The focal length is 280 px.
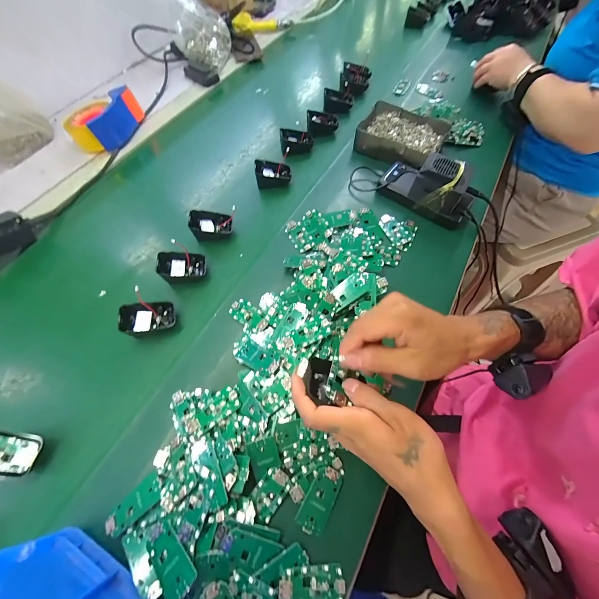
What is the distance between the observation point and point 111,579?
26.6 centimetres

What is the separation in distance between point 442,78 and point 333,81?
657 mm

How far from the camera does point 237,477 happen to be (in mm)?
288

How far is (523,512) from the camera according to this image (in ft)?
0.827

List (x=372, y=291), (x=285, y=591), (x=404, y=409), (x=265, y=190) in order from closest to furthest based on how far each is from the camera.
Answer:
1. (x=404, y=409)
2. (x=285, y=591)
3. (x=372, y=291)
4. (x=265, y=190)

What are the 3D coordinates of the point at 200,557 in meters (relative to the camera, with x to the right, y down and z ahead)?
(-0.095, 0.248, 0.270)

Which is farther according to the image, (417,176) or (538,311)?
(417,176)

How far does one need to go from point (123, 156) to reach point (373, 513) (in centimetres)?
78.3

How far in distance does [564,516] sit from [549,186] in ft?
2.163

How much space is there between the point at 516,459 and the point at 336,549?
0.239m

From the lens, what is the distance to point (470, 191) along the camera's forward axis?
0.453m

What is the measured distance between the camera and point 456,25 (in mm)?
828

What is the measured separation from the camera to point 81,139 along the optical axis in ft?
1.911

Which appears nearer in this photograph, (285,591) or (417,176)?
(285,591)

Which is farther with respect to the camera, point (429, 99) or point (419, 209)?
point (429, 99)

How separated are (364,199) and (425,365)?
36.9 cm

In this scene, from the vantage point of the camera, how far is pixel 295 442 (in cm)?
32.0

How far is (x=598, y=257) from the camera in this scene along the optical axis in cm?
30.9

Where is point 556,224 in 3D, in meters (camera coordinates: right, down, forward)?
(0.635, -0.185, 0.693)

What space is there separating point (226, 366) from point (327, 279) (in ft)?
0.601

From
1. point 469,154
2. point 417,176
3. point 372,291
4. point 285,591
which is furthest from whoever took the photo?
point 469,154

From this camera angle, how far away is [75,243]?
578mm

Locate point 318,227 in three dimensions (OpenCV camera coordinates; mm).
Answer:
(31, -121, 470)
